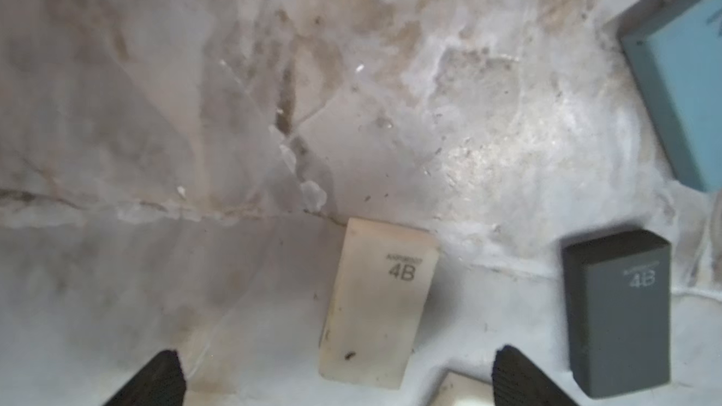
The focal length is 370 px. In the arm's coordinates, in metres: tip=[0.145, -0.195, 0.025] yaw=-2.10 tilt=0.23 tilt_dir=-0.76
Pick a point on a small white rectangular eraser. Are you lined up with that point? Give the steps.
Small white rectangular eraser: at (380, 300)
Going straight down, the gripper lands at: (337, 339)
Error right in the image ≈ 0.012 m
Error up in the image ≈ 0.012 m
Image right, in the arm's axes = (cos(yaw), sin(yaw)) = (cos(-2.10), sin(-2.10)) = (-0.505, -0.863)
Image up, in the arm's axes = (-sin(yaw), cos(yaw)) = (0.863, -0.505)
Move = error right · image right + error up · image up = 0.012 · (-0.505, -0.863) + 0.012 · (0.863, -0.505) = (0.004, -0.016) m
Target = tip + move = (0.145, -0.195) + (0.004, -0.016) = (0.149, -0.211) m
Length of the move = √(0.004² + (-0.016)²) = 0.016 m
Lined up (within 0.02 m)? 0.016 < 0.02, so yes
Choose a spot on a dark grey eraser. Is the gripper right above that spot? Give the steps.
Dark grey eraser: at (616, 317)
Going straight down, the gripper lands at: (337, 339)
Error right in the image ≈ 0.075 m
Error up in the image ≈ 0.008 m
Image right, in the arm's axes = (cos(yaw), sin(yaw)) = (cos(-2.10), sin(-2.10)) = (-0.505, -0.863)
Image up, in the arm's axes = (-sin(yaw), cos(yaw)) = (0.863, -0.505)
Move = error right · image right + error up · image up = 0.075 · (-0.505, -0.863) + 0.008 · (0.863, -0.505) = (-0.031, -0.069) m
Target = tip + move = (0.145, -0.195) + (-0.031, -0.069) = (0.114, -0.264) m
Length of the move = √((-0.031)² + (-0.069)²) = 0.076 m
Lined up (within 0.02 m)? 0.076 ≥ 0.02, so no
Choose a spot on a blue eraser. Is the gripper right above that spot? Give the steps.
Blue eraser: at (711, 78)
Going straight down, the gripper lands at: (337, 339)
Error right in the image ≈ 0.087 m
Error up in the image ≈ 0.068 m
Image right, in the arm's axes = (cos(yaw), sin(yaw)) = (cos(-2.10), sin(-2.10)) = (-0.505, -0.863)
Image up, in the arm's axes = (-sin(yaw), cos(yaw)) = (0.863, -0.505)
Move = error right · image right + error up · image up = 0.087 · (-0.505, -0.863) + 0.068 · (0.863, -0.505) = (0.015, -0.109) m
Target = tip + move = (0.145, -0.195) + (0.015, -0.109) = (0.160, -0.304) m
Length of the move = √(0.015² + (-0.109)²) = 0.110 m
Lined up (within 0.02 m)? 0.110 ≥ 0.02, so no
